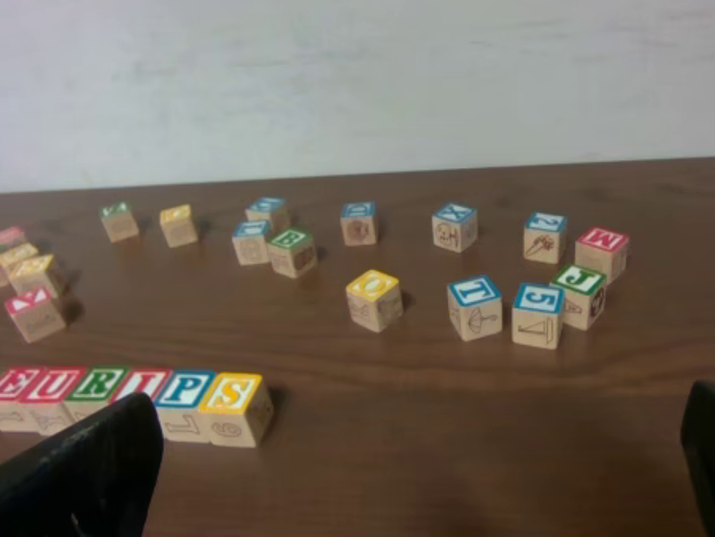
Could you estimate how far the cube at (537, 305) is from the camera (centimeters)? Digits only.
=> 33.7
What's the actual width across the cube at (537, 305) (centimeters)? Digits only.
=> 3.0
